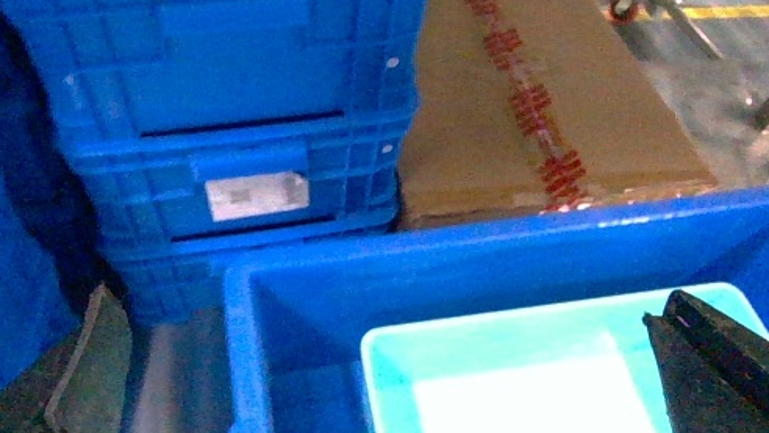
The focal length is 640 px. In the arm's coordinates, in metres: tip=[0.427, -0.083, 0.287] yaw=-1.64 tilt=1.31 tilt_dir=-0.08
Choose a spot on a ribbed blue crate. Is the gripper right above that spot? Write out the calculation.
Ribbed blue crate: at (214, 72)
Spot straight below the gripper: below the image
Offset right in the image ≈ -0.095 m
Offset up in the image ≈ 0.358 m
Image right, in the arm's axes = (cos(yaw), sin(yaw)) = (cos(-1.64), sin(-1.64)) = (-0.069, -0.998)
Image up, in the arm's axes = (-sin(yaw), cos(yaw)) = (0.998, -0.069)
Move = offset right × image right + offset up × image up = -0.095 × (-0.069, -0.998) + 0.358 × (0.998, -0.069) = (0.364, 0.070) m
Goal = tip + move = (0.427, -0.083) + (0.364, 0.070) = (0.791, -0.013) m
Distance to move = √(0.364² + 0.070²) = 0.371 m
Lined up (within 0.02 m)? 0.371 ≥ 0.02, so no
